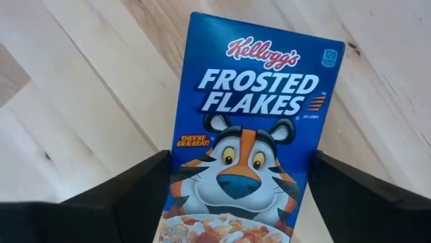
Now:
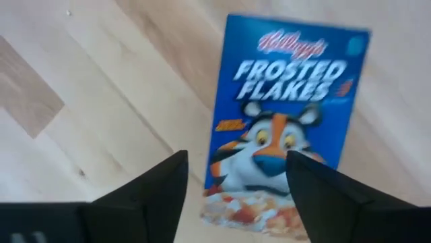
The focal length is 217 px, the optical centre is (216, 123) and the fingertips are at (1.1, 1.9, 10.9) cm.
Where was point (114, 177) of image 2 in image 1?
[84, 163]
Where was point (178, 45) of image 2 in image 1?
[163, 23]
